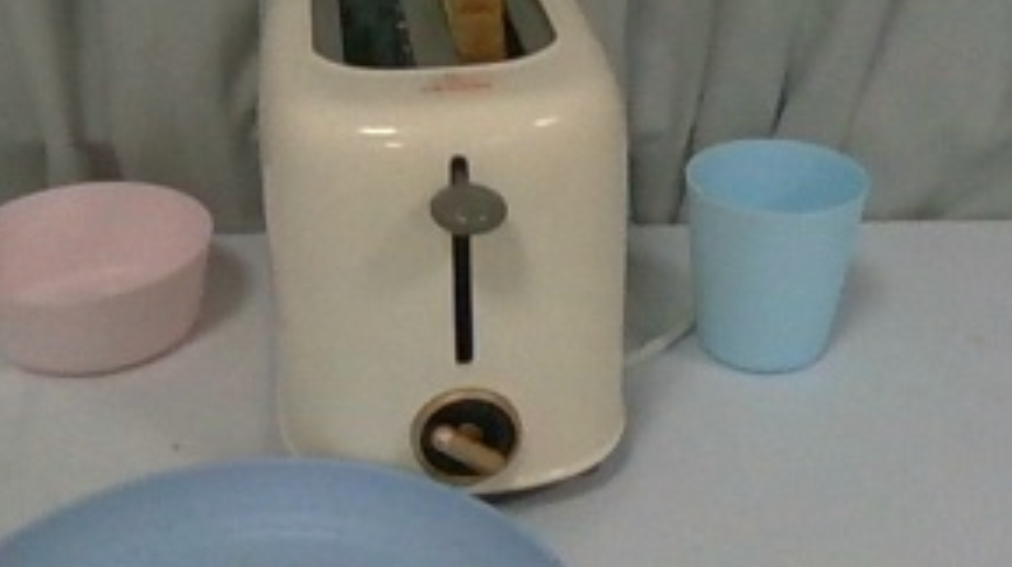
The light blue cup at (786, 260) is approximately 6 cm in width.
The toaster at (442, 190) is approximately 13 cm in width.
